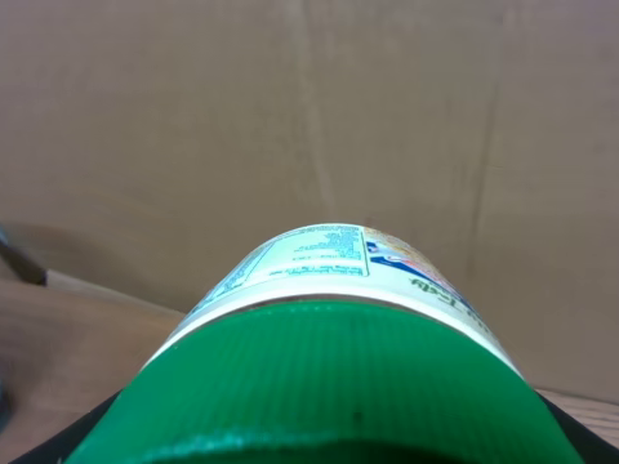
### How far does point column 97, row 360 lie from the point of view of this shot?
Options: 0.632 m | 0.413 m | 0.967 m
0.632 m

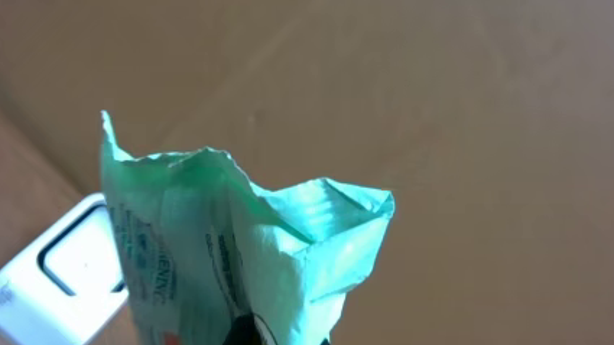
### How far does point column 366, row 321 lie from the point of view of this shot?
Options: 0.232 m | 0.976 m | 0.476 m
0.476 m

